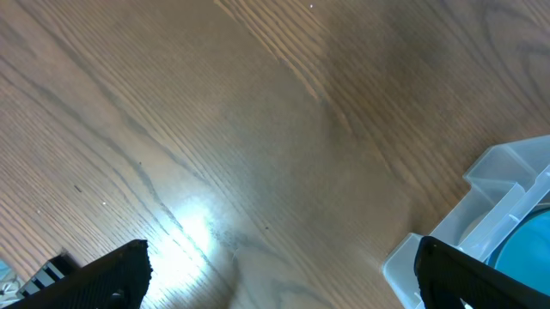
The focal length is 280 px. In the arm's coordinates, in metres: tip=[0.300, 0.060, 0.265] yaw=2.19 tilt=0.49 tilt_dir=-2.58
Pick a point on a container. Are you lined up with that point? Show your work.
Container: pixel (507, 177)
Going straight down, the gripper lands at: (268, 187)
Error right in the image ≈ 0.322 m
Error up in the image ≈ 0.017 m
Image right, in the arm's axes = (cos(yaw), sin(yaw)) = (cos(2.19), sin(2.19)) = (-0.580, 0.814)
Image up, in the arm's axes = (-sin(yaw), cos(yaw)) = (-0.814, -0.580)
Move = error right · image right + error up · image up = 0.322 · (-0.580, 0.814) + 0.017 · (-0.814, -0.580) = (-0.201, 0.252) m
Goal = tip + move = (0.300, 0.060) + (-0.201, 0.252) = (0.099, 0.312) m
Length of the move = √((-0.201)² + 0.252²) = 0.322 m
Lined up (within 0.02 m)? 0.322 ≥ 0.02, so no
